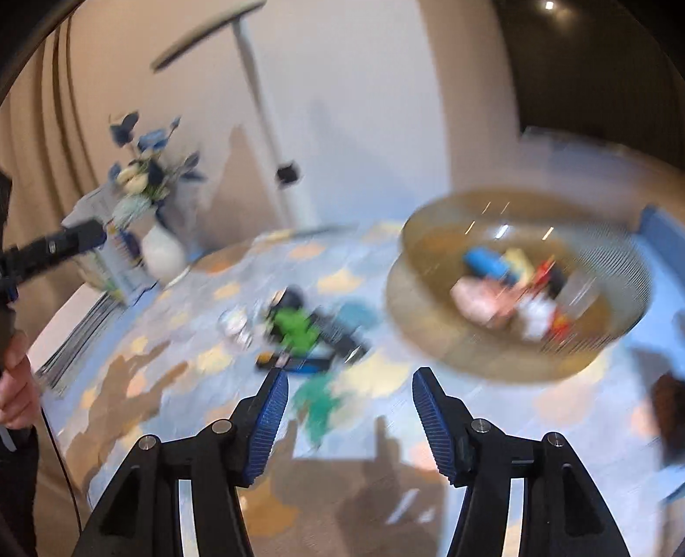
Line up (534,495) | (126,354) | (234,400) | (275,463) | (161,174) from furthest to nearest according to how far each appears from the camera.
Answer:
(161,174), (126,354), (234,400), (275,463), (534,495)

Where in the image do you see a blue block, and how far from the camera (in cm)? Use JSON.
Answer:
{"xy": [486, 261], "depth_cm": 25.2}

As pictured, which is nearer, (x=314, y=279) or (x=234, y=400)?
(x=234, y=400)

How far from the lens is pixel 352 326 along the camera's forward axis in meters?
0.255

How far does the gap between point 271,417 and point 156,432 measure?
234 millimetres

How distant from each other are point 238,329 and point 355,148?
33.3cm

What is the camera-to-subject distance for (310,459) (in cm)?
16.4

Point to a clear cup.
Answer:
(579, 295)

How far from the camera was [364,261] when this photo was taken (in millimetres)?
358

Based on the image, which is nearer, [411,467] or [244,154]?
[411,467]

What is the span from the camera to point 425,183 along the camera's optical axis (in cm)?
42.0

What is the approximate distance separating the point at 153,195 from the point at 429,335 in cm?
53.7

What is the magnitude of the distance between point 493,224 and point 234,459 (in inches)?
13.78

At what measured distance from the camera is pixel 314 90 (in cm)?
36.3

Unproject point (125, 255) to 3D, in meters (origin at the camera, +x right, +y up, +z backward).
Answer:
(-0.516, 0.069, -0.484)

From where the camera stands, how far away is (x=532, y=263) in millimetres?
269

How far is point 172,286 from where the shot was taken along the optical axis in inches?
18.81

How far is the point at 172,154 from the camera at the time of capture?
1.562ft

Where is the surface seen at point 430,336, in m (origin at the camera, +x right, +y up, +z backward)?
(0.080, -0.052, -0.231)

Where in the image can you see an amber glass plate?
(476,348)
